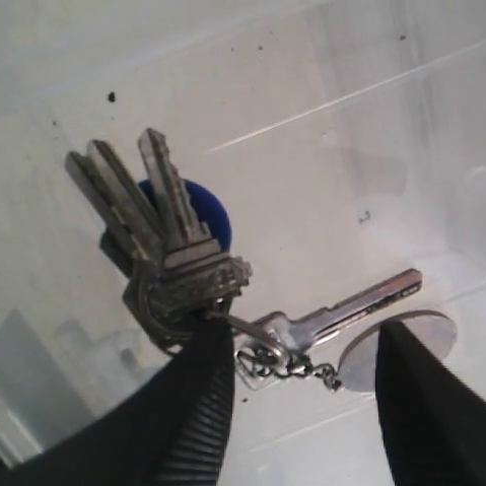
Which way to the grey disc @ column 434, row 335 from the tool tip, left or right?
right
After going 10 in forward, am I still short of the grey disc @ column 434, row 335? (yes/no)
No.
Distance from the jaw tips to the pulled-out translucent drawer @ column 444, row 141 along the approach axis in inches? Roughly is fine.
8
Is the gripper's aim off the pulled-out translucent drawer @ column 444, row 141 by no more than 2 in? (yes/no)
No.
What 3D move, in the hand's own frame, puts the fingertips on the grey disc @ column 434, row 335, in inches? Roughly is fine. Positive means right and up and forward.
3, -5, 8
